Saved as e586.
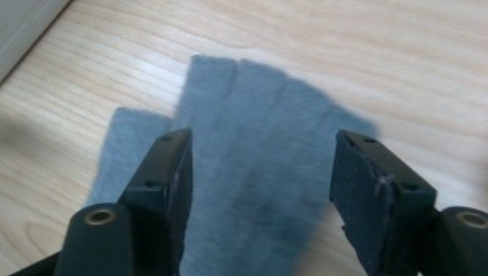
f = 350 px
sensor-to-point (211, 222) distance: 14.5 cm.
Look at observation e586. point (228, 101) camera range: 16.9 cm.
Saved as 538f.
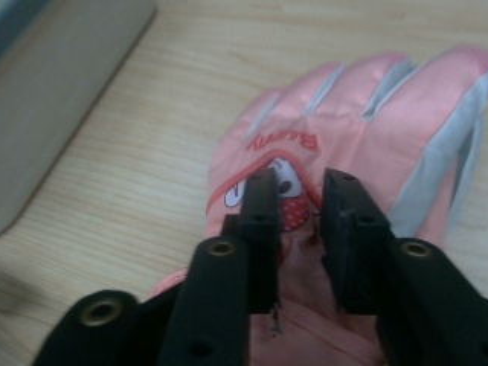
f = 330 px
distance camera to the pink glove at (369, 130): 12.1 cm.
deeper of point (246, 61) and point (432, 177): Point (246, 61).
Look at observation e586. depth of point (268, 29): 18.8 cm.
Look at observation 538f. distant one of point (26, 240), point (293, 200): Point (26, 240).
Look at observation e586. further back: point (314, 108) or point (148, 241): Point (314, 108).
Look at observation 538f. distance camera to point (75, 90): 24.3 cm.
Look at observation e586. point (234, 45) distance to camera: 18.6 cm.
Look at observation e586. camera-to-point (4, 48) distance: 18.3 cm.
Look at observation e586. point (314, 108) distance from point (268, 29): 5.5 cm.
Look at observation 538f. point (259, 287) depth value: 7.9 cm.
